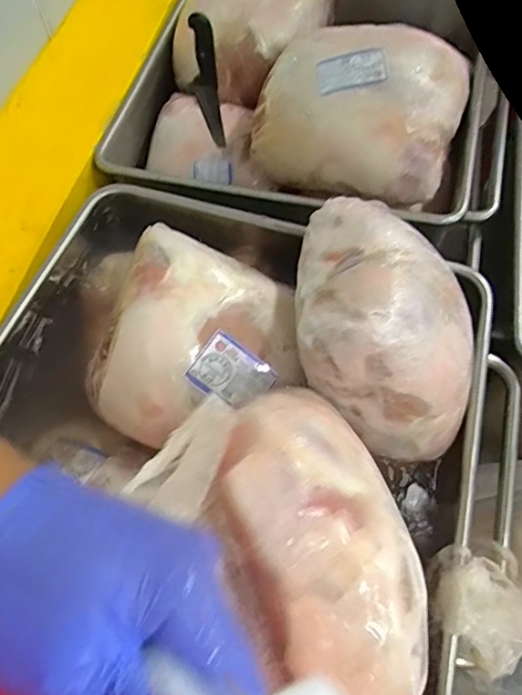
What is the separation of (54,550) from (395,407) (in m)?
0.53

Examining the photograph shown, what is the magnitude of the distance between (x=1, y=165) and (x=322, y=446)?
0.76 meters

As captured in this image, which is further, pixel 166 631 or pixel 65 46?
pixel 65 46

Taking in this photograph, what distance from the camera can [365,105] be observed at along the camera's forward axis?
836 millimetres

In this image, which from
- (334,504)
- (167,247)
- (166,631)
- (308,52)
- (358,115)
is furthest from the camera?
(308,52)

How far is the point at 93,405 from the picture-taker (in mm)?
735

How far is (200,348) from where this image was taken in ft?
2.31

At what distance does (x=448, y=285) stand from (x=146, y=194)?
0.54 metres

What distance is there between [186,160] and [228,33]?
0.838 ft

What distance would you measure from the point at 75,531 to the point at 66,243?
0.76 meters

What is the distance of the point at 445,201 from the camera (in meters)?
1.01

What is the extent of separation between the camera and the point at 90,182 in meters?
0.99

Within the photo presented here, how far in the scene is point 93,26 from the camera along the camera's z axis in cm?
106.8

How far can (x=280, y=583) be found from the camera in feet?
1.52

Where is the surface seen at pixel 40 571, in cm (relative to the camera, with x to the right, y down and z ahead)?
(-7.3, 7.4, 17.8)

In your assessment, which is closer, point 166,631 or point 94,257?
point 166,631

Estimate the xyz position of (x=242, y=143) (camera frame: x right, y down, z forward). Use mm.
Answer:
(-37, -399, 1055)

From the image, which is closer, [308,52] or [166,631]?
[166,631]

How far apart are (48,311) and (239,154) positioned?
1.582ft

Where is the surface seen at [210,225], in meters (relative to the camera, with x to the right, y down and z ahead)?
(-0.090, -0.217, 0.962)

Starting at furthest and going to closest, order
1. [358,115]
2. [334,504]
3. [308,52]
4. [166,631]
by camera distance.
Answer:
1. [308,52]
2. [358,115]
3. [334,504]
4. [166,631]

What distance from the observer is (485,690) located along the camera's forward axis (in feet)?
3.92

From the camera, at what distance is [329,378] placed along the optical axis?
646mm
